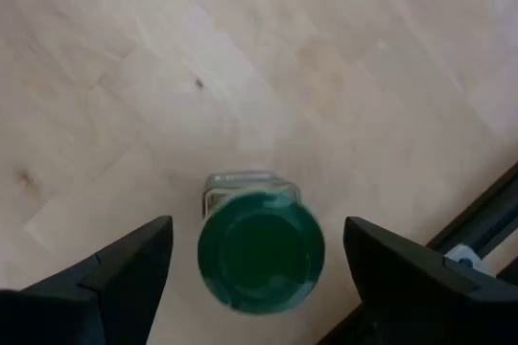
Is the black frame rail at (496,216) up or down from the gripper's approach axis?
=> down
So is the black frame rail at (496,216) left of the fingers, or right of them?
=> right
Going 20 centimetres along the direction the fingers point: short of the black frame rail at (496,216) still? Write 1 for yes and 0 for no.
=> 0
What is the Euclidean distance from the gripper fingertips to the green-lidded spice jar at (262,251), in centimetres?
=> 1.1
